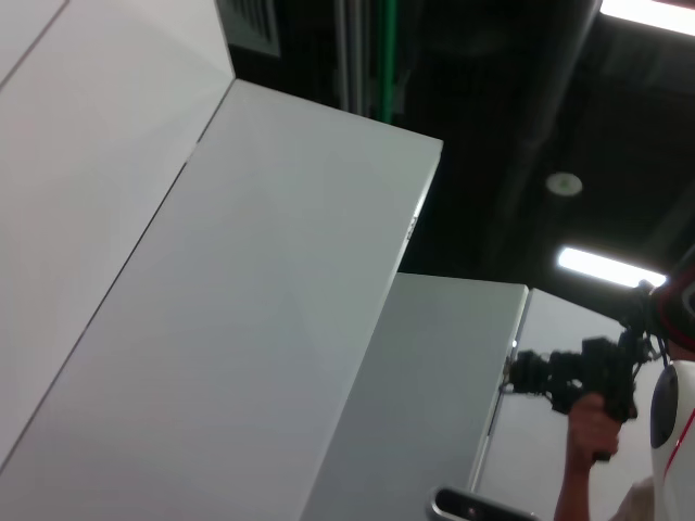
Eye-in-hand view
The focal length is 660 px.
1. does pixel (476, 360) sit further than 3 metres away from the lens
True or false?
false
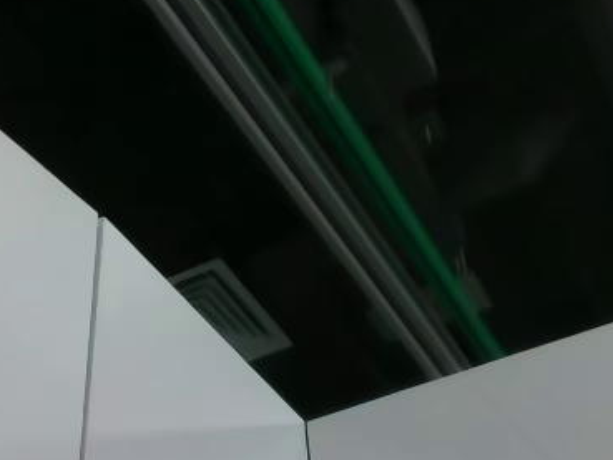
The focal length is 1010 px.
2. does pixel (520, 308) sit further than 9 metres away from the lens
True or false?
false
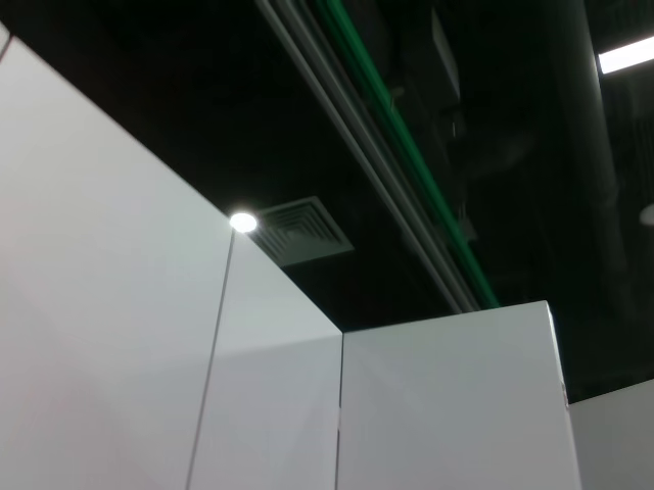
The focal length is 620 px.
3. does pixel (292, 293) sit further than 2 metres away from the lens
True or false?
false
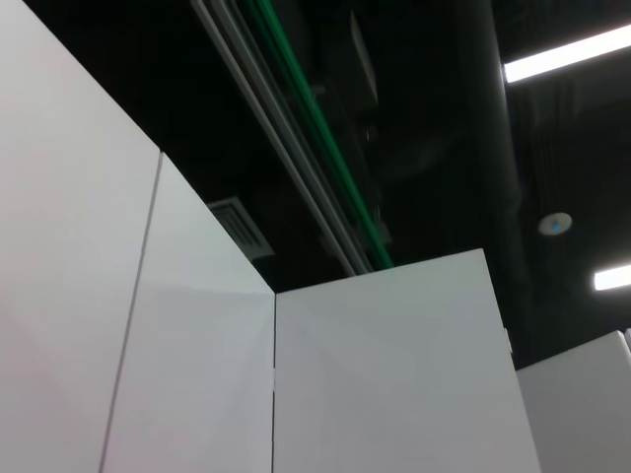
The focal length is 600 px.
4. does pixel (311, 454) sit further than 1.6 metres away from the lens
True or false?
false
